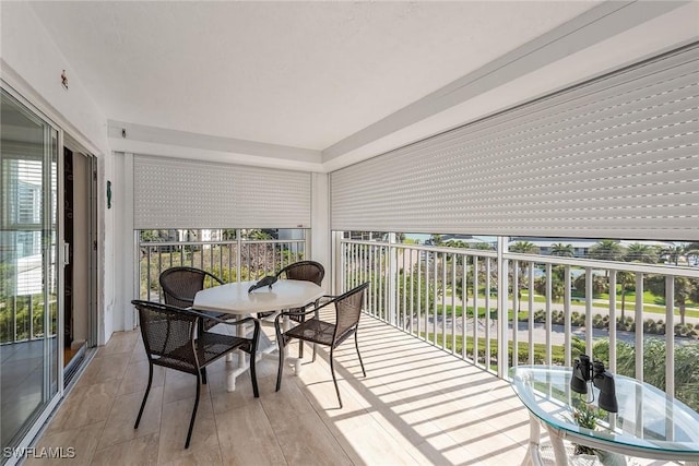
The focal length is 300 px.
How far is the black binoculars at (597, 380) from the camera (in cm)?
145.9
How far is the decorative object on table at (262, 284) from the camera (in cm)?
297.5
